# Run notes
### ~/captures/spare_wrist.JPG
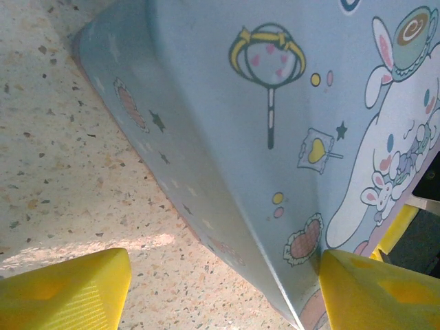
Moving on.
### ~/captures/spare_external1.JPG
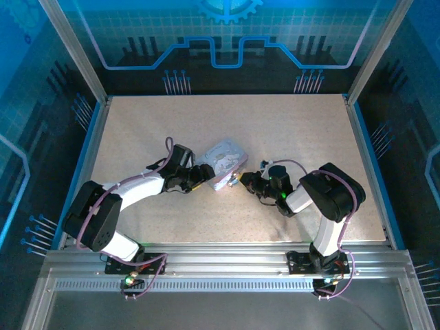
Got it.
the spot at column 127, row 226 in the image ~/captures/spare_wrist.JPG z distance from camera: 0.126 meters
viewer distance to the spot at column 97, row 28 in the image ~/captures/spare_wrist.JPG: 0.069 meters
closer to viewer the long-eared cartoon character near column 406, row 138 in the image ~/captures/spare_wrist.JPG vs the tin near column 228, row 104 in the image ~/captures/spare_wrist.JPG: the tin
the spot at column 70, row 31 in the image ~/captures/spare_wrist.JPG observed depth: 0.095 meters
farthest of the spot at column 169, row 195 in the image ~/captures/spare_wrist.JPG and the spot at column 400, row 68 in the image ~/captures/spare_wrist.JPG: the spot at column 169, row 195 in the image ~/captures/spare_wrist.JPG
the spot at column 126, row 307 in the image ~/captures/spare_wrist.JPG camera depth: 0.135 meters
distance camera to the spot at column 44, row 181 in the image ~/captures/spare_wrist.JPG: 0.101 meters
